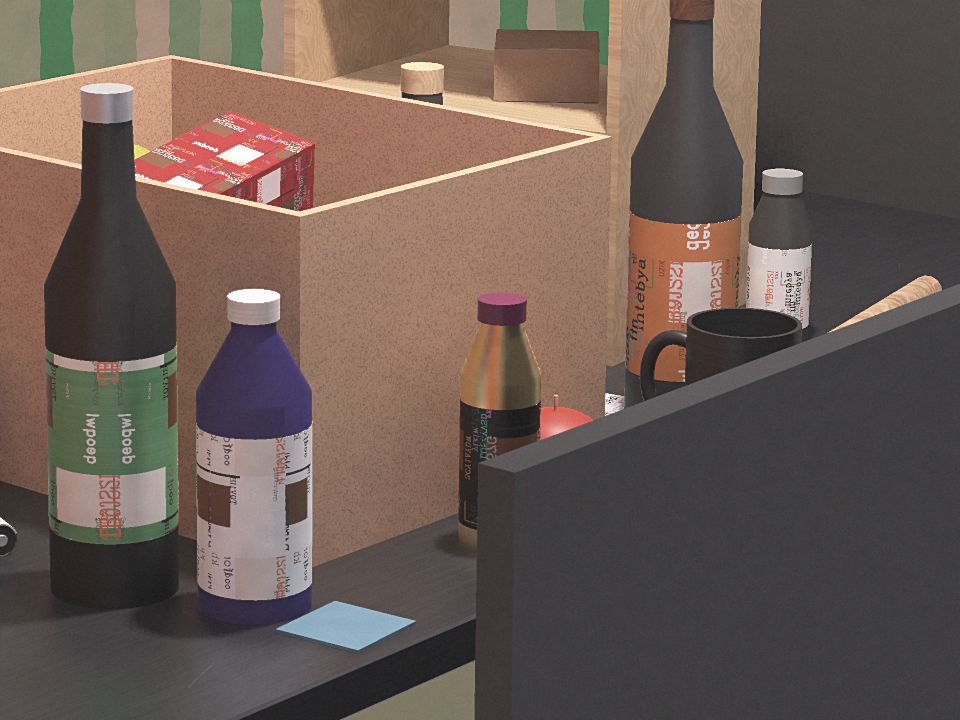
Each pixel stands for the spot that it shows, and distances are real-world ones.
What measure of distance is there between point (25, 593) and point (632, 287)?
1.701 feet

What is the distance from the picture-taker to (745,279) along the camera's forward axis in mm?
2661

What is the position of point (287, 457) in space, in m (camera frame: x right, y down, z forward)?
(-0.110, 0.056, 1.946)

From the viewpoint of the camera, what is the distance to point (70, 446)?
1.967 m

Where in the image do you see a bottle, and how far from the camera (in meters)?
[495,398], 2.061 meters

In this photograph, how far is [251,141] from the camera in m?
2.217

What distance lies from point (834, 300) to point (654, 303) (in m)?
0.408

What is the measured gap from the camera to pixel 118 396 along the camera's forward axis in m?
1.953

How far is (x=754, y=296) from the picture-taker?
99.88 inches

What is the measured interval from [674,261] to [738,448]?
0.718 metres

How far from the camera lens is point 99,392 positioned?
1952mm

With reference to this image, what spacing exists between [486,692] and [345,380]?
23.38 inches

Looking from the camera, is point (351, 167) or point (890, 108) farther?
point (890, 108)

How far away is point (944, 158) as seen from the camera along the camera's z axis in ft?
9.661

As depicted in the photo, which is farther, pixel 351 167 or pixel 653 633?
pixel 351 167

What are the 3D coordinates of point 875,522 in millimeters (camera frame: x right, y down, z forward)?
(197, 81, 1695)

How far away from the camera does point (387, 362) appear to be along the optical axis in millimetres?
2082

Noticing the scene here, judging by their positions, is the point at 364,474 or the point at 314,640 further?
the point at 364,474
